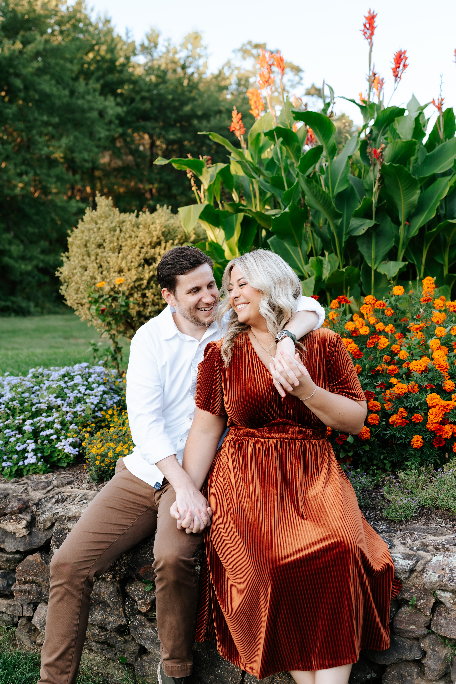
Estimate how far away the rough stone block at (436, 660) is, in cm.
185.7
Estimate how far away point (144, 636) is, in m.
2.26
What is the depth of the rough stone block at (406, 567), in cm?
189.1
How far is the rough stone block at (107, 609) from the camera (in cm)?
231.6
